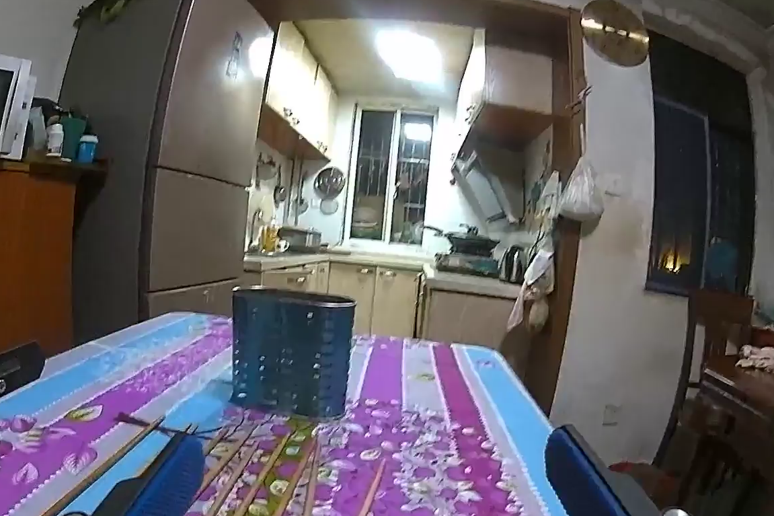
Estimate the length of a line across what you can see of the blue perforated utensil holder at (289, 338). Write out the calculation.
True size ≈ 14.0 cm
Edge pixels: (232, 347), (349, 359)
Size in the image = √((349 - 232)² + (359 - 347)²) = 118 px
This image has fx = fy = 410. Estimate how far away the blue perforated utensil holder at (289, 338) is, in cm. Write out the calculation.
Distance from the camera = focal length · true size / size in the image = 410 · 14.0 / 118 = 48.6 cm
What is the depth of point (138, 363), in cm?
57.5
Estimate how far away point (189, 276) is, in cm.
119.9
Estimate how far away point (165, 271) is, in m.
1.071
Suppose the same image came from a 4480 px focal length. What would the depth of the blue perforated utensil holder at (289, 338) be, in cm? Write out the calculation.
Distance from the camera = focal length · true size / size in the image = 4480 · 14.0 / 118 = 531.5 cm
